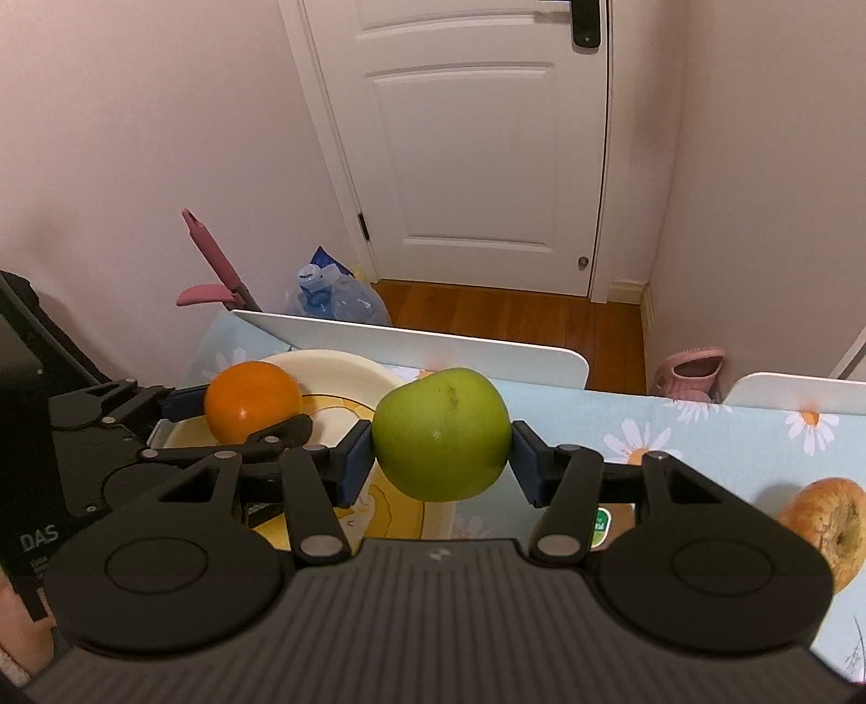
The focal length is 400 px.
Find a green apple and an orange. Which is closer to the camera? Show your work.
Green apple: at (441, 434), depth ≈ 11.4 cm
Orange: at (253, 401), depth ≈ 19.8 cm
Compare the depths: 11.4 < 19.8
Closer: green apple
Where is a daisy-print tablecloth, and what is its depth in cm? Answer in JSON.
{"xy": [704, 434], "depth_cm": 20.9}
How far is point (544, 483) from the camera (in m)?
0.096
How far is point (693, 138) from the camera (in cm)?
70.0
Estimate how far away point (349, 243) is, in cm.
136.9
